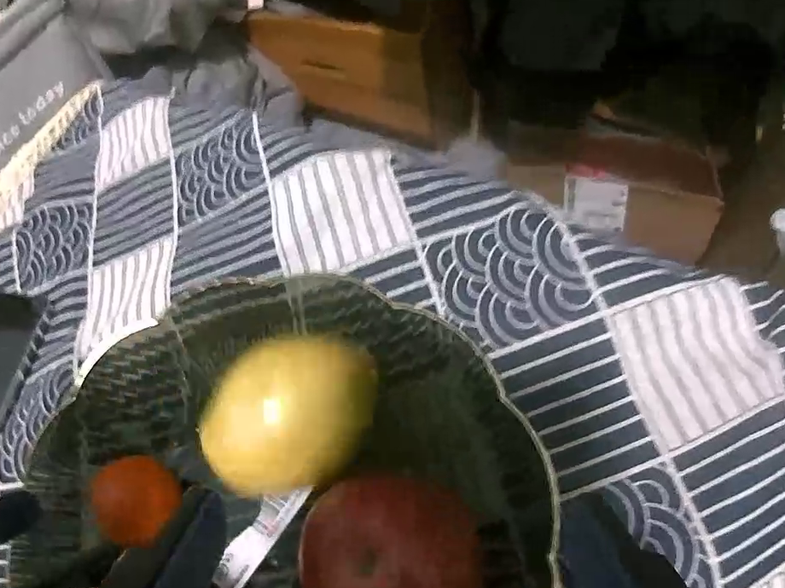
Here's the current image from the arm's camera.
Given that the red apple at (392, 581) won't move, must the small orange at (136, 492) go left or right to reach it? right
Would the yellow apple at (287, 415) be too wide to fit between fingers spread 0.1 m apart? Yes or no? No.
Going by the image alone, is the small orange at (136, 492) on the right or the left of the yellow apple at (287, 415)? left
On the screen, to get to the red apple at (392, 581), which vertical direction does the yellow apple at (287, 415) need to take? down
